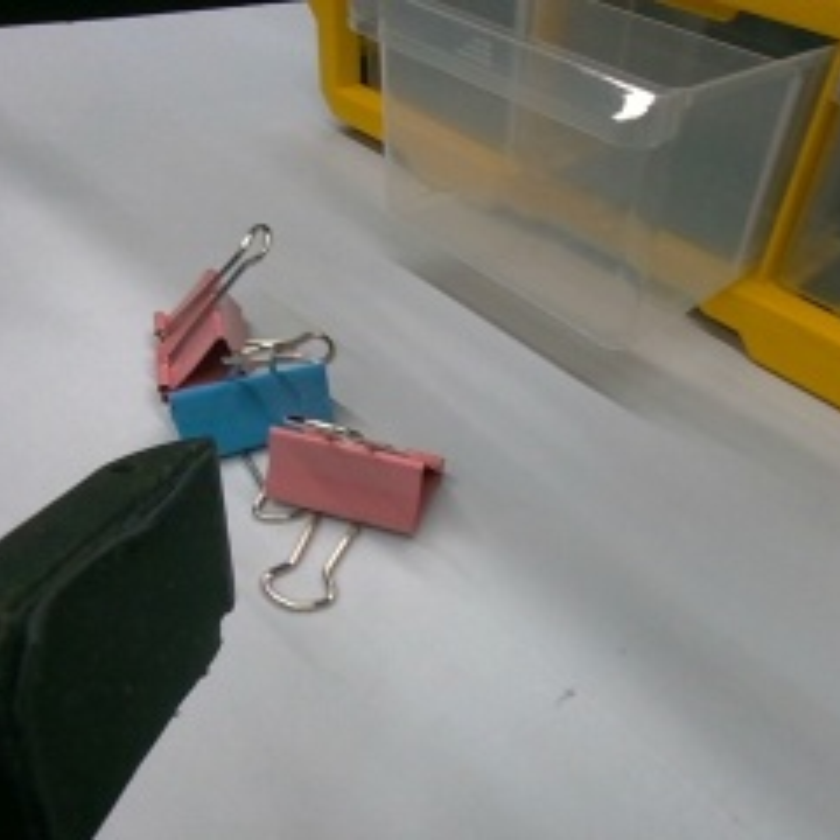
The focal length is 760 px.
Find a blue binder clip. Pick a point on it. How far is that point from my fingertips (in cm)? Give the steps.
Where the fingertips would meet: pixel (587, 463), depth ≈ 11.2 cm
Blue binder clip: pixel (225, 411), depth ≈ 20.5 cm
Ahead = object depth - fingertip depth = 20.5 - 11.2 = 9.3 cm
Right of the fingertips ≈ -9.0 cm
Down from the fingertips ≈ -0.9 cm
Total distance = √(ahead² + right² + down²) = √(9.3² + (-9.0)² + (-0.9)²) = 13.0 cm
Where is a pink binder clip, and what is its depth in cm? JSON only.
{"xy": [201, 330], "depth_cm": 23.0}
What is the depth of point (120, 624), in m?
0.066
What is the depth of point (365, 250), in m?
0.314
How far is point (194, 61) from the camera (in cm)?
46.6
